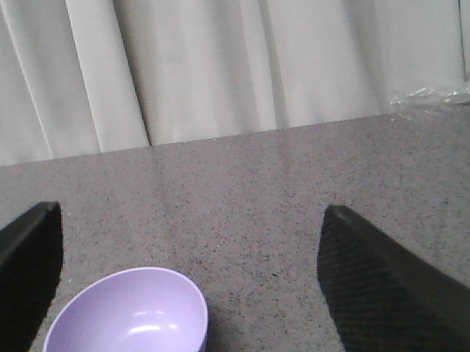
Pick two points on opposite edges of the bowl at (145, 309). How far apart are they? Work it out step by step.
Physical size ≈ 13.0 cm
Edge pixels: (62, 309), (207, 309)
Size in the image = 207 - 62 = 145 px
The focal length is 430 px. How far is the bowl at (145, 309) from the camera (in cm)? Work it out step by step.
Depth = focal length × physical size / size in the image = 430 × 13.0 / 145 = 38.6 cm
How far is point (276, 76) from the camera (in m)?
0.768
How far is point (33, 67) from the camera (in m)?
0.750
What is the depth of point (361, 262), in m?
0.096
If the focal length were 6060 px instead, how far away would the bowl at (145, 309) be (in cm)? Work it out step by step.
Depth = focal length × physical size / size in the image = 6060 × 13.0 / 145 = 543.3 cm
